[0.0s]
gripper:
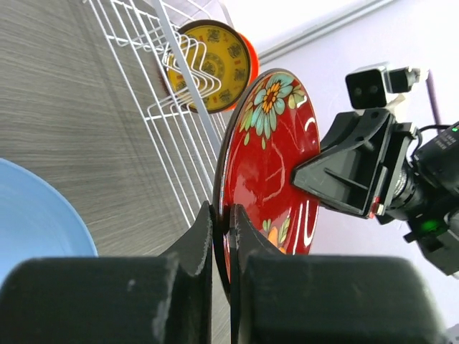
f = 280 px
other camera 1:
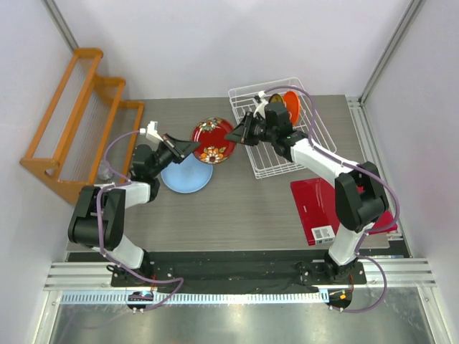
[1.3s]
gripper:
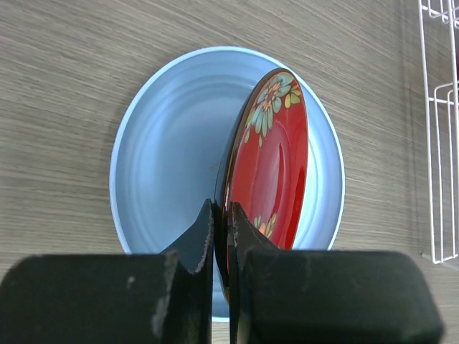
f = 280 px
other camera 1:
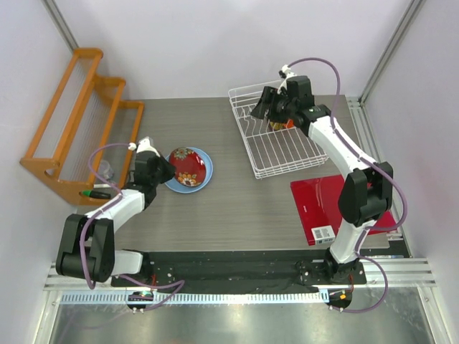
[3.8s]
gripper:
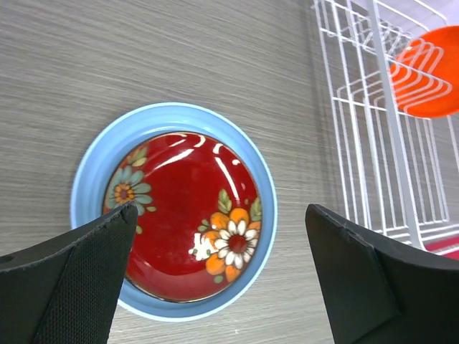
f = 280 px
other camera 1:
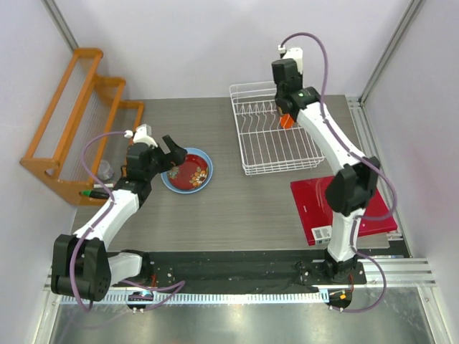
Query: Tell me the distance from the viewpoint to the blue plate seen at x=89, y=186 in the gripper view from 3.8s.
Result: 23.1 cm
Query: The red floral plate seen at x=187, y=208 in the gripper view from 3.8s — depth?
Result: 27.2 cm
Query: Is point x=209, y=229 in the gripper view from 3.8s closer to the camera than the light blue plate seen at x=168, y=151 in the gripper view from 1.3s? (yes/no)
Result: no
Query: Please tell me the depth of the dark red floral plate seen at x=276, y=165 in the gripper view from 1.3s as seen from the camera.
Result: 19.7 cm
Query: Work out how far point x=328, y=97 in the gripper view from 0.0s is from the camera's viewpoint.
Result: 80.5 cm
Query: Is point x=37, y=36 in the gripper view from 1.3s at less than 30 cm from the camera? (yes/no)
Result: yes
